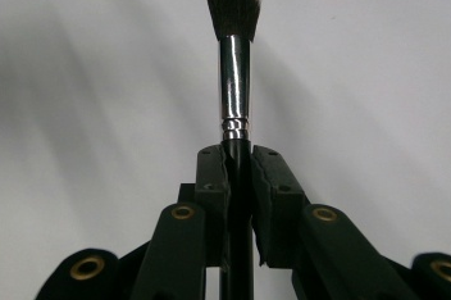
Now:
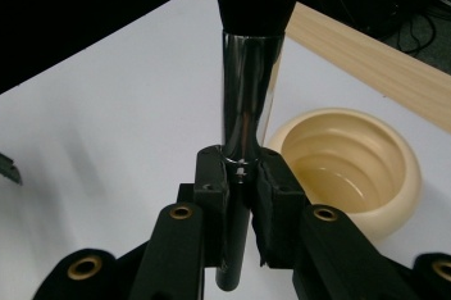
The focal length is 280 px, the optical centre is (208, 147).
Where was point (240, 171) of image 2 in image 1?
moved
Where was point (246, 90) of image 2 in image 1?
moved
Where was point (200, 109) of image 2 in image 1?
[361, 10]
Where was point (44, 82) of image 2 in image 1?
out of view
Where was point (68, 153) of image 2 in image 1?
[127, 64]
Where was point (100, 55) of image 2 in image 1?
out of view
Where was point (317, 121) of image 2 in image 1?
out of view
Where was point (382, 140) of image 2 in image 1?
out of view
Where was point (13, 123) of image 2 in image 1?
[18, 10]
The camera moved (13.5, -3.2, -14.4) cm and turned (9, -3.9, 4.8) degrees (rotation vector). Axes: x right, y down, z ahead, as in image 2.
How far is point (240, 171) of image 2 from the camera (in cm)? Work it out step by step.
In image 1: it moved, so can't triangulate
Depth by eye ≈ 9.1 cm
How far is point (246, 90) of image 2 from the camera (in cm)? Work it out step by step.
In image 1: it moved, so can't triangulate
Depth by eye ≈ 7.6 cm
